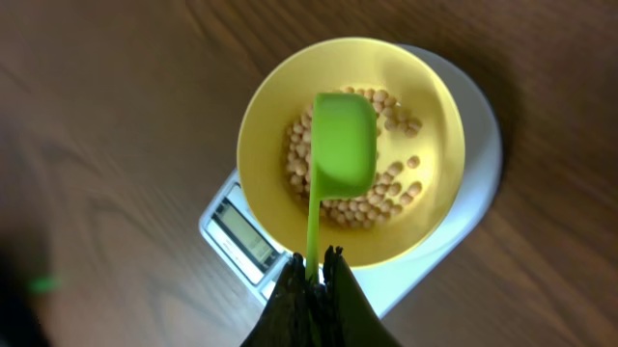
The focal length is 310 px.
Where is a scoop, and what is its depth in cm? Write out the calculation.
Location: (344, 142)
Endpoints: (310, 186), (368, 189)
Apparent size = √((368 - 310)² + (189 - 186)²) = 58 px
Physical size ≈ 2.1 cm
Depth = focal length · physical size / apparent size = 310 · 2.1 / 58 = 11.2 cm
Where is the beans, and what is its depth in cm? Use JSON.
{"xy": [385, 205], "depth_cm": 18.6}
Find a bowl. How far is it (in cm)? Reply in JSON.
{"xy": [436, 145], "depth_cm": 17.3}
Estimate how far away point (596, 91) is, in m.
0.192
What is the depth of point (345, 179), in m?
0.111
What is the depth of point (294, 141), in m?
0.205
